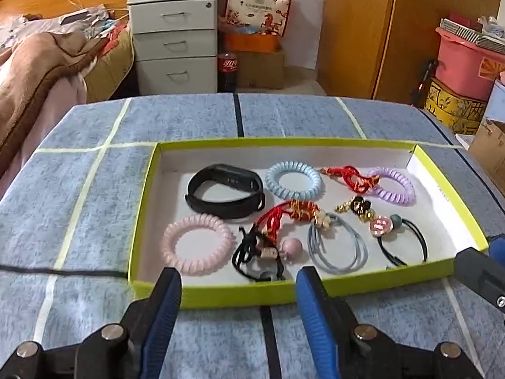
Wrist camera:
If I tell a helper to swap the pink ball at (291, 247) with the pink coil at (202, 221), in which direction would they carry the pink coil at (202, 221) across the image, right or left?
right
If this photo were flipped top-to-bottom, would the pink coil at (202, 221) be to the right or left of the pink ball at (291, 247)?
left
